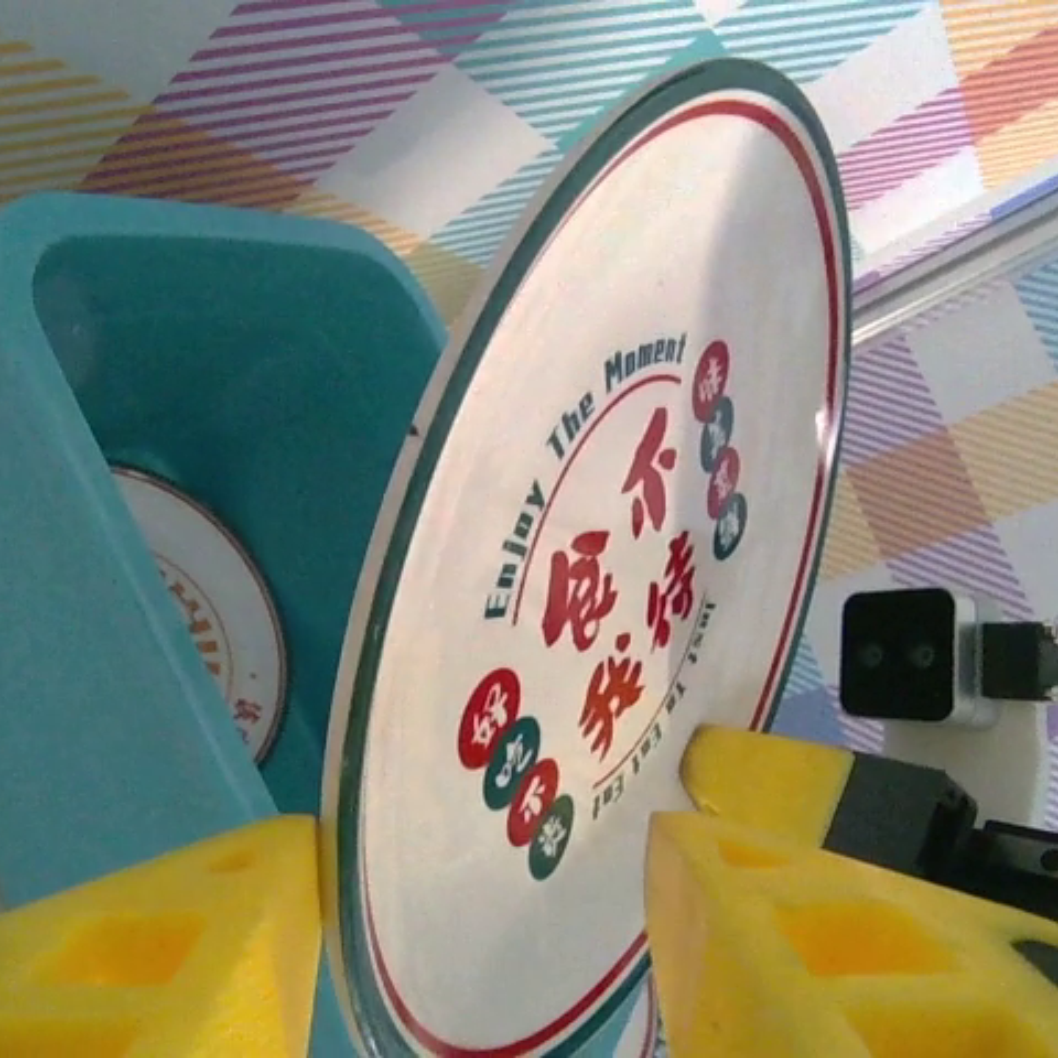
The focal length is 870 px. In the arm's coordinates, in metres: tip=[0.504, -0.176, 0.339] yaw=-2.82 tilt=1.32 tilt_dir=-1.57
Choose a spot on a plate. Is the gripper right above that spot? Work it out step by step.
Plate: at (212, 578)
Where the gripper would land: (384, 889)
Error right in the image ≈ 0.114 m (as if seen from straight overhead; perspective puts the point's pixel left of the landing spot)
Error up in the image ≈ 0.240 m
Image right, in the arm's axes = (cos(yaw), sin(yaw)) = (cos(-2.82), sin(-2.82)) = (-0.949, -0.316)
Image up, in the arm's axes = (-sin(yaw), cos(yaw)) = (0.316, -0.949)
Move = error right × image right + error up × image up = 0.114 × (-0.949, -0.316) + 0.240 × (0.316, -0.949) = (-0.032, -0.264) m
Target = tip + move = (0.504, -0.176) + (-0.032, -0.264) = (0.472, -0.440) m
Length of the move = √((-0.032)² + (-0.264)²) = 0.266 m
Lined up (within 0.02 m)? 0.266 ≥ 0.02, so no
